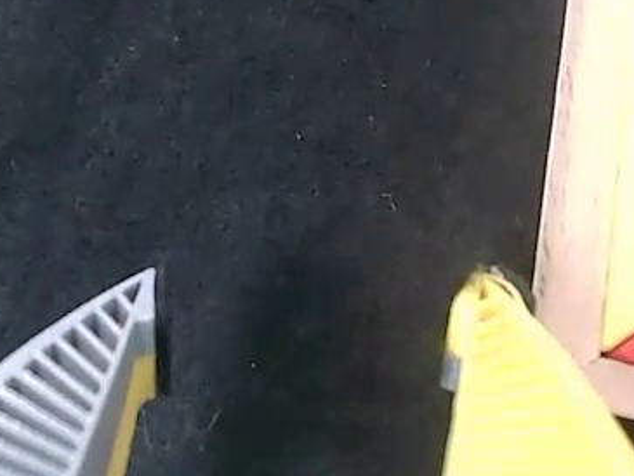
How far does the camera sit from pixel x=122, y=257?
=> about 15.0 cm
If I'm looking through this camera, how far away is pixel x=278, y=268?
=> about 15.2 cm
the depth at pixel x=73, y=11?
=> about 15.6 cm
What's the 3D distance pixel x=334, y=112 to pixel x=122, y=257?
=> about 5.0 cm
